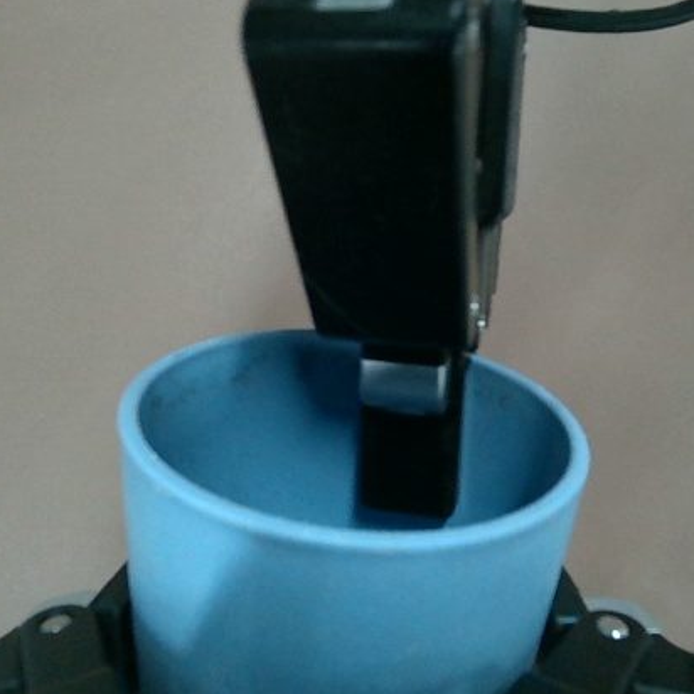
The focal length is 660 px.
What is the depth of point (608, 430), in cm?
58.7
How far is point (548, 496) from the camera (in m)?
0.136
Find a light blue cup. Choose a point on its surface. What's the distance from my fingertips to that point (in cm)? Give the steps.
Where the fingertips would meet: at (348, 570), depth ≈ 16.4 cm
Light blue cup: at (292, 603), depth ≈ 11.8 cm
Ahead = object depth − fingertip depth = 11.8 − 16.4 = -4.6 cm
Right of the fingertips ≈ -0.7 cm
Down from the fingertips ≈ -1.2 cm
Total distance = √(ahead² + right² + down²) = √((-4.6)² + (-0.7)² + (-1.2)²) = 4.8 cm
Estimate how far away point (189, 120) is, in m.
0.562
